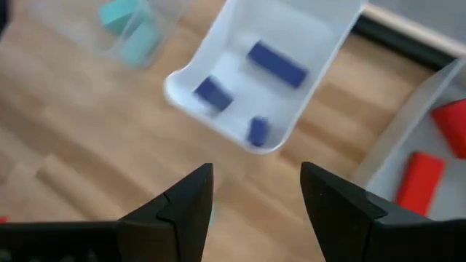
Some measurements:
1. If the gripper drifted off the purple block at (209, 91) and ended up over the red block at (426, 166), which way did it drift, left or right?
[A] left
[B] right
B
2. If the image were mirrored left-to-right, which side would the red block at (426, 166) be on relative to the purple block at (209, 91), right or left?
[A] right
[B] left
B
